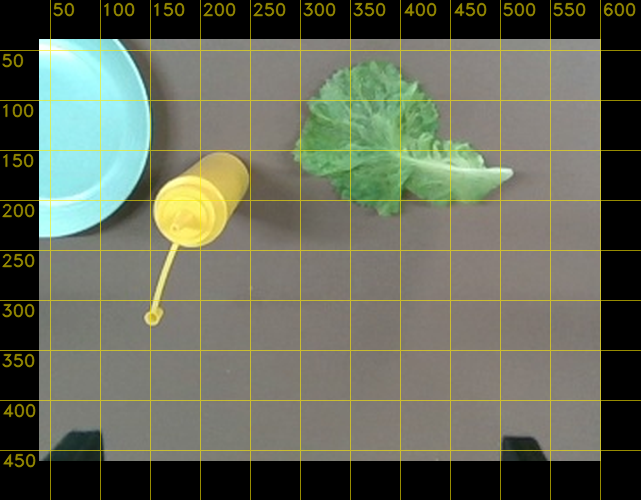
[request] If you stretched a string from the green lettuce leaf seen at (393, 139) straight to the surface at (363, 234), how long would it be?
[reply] 90 mm
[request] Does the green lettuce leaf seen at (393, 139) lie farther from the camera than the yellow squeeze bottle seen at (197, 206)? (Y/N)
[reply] Y
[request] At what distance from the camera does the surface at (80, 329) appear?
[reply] 630 mm
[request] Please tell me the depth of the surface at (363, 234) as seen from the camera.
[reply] 589 mm
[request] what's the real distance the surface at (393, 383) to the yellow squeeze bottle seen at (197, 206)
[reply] 282 mm
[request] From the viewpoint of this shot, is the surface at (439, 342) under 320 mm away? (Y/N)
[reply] N
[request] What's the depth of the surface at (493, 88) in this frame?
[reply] 547 mm
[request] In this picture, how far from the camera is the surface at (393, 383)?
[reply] 625 mm
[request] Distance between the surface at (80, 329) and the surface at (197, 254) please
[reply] 131 mm
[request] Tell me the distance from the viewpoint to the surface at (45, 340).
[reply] 635 mm
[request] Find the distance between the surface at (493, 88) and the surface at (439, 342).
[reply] 228 mm
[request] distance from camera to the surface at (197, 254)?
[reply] 603 mm
